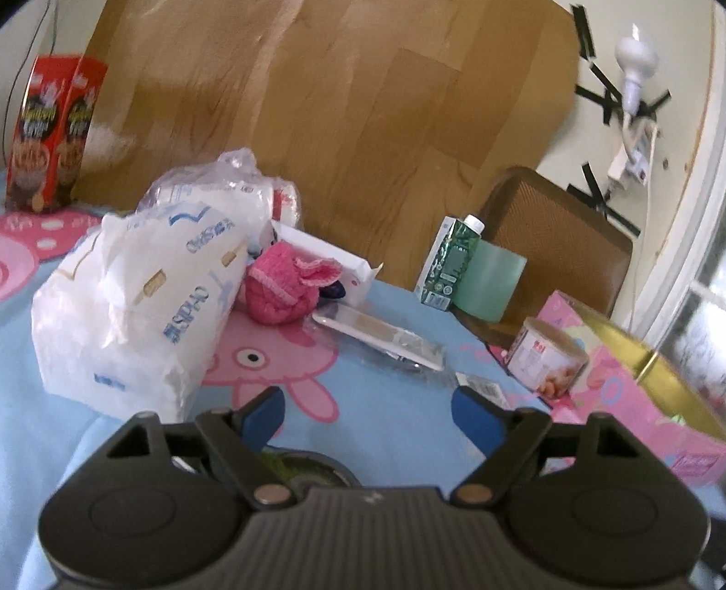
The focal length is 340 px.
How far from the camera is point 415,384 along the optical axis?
25.6 cm

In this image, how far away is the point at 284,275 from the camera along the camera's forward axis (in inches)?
9.37

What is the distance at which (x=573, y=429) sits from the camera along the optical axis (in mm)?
83

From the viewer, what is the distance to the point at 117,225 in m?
0.125

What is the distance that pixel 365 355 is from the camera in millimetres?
267

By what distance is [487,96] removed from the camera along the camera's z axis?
407 mm

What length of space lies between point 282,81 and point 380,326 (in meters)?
0.354

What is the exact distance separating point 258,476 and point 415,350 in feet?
0.725

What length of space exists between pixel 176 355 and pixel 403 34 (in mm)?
469

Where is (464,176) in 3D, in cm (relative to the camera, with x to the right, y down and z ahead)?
(14.8, -17.6, 46.9)

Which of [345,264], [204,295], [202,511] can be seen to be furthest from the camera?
[345,264]

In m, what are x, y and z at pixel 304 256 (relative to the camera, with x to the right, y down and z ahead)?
(-0.043, -0.029, 0.251)

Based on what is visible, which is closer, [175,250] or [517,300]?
[175,250]

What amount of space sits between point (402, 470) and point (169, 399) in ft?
0.416

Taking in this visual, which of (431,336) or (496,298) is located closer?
(431,336)

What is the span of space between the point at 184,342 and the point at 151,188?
267mm

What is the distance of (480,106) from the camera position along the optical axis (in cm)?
41.4

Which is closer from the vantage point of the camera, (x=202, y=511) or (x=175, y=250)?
(x=202, y=511)

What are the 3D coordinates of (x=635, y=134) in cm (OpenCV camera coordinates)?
(47.0, -29.2, 40.6)

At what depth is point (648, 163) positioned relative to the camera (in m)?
0.402

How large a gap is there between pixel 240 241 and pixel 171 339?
0.127m

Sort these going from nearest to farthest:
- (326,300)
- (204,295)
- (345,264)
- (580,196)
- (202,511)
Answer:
(202,511) < (204,295) < (345,264) < (326,300) < (580,196)

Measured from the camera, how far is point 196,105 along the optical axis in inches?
15.33
